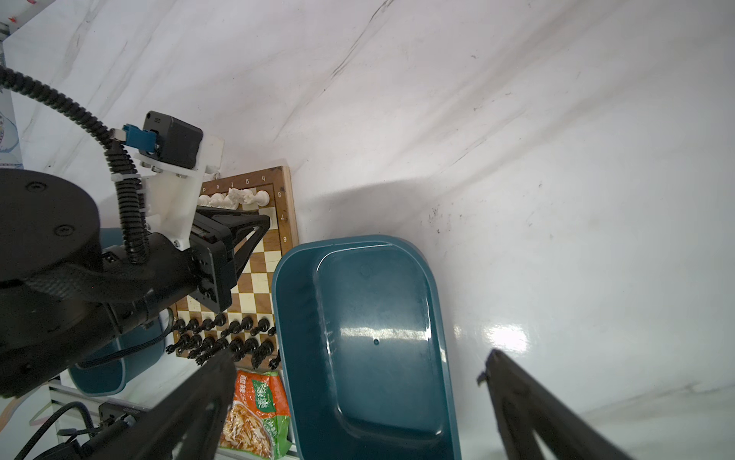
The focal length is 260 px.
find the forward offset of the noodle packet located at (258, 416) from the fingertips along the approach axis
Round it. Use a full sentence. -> The remaining forward travel before the fingers are even with the noodle packet located at (258, 416) is 14 cm.
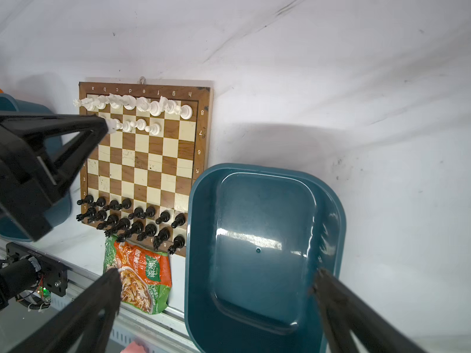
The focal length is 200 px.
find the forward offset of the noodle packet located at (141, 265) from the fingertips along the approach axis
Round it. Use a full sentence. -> The remaining forward travel before the fingers are even with the noodle packet located at (141, 265) is 17 cm.
